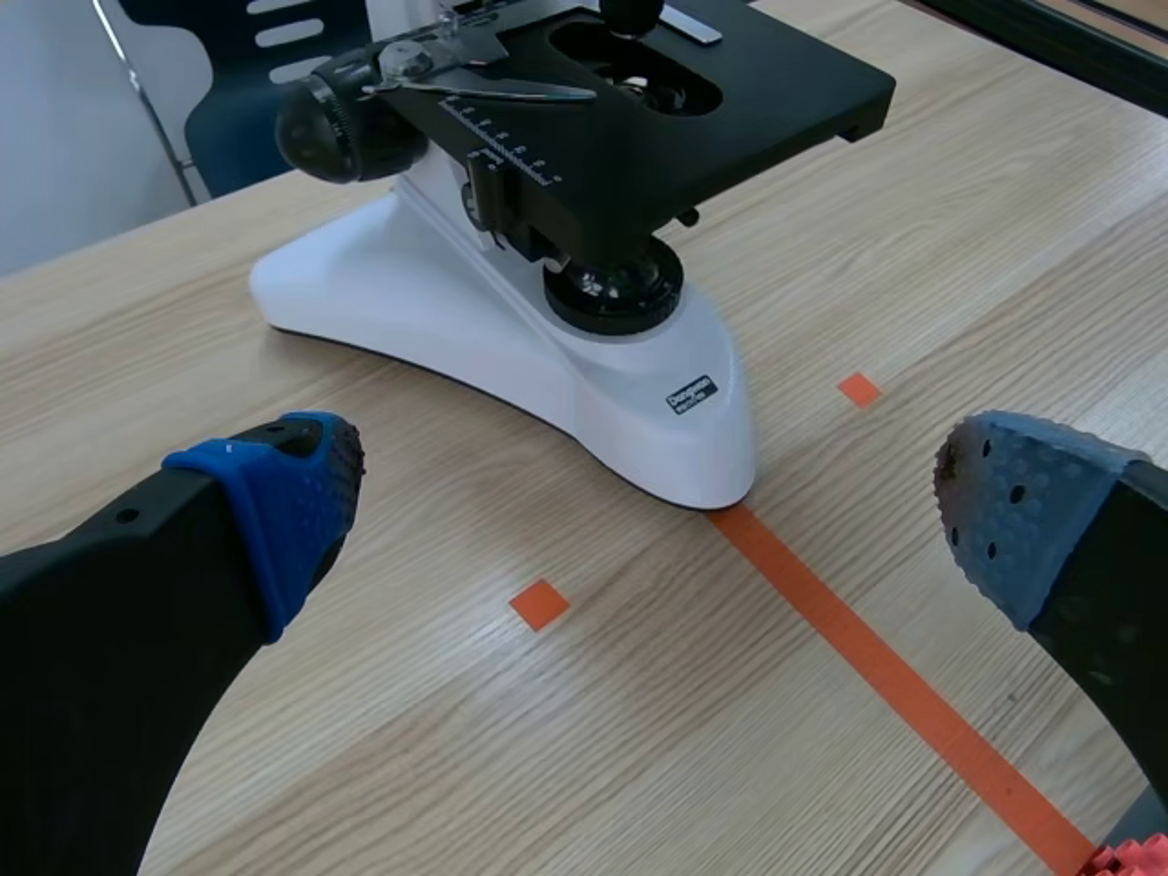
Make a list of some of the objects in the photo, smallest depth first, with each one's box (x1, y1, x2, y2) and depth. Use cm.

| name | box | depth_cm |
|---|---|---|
| white and black microscope | [250, 0, 894, 509] | 22.4 |
| orange tape strip | [708, 506, 1097, 874] | 27.4 |
| orange square sticker | [509, 579, 569, 631] | 32.5 |
| orange square sticker | [838, 372, 881, 409] | 40.4 |
| dark blue chair | [120, 0, 370, 197] | 110.8 |

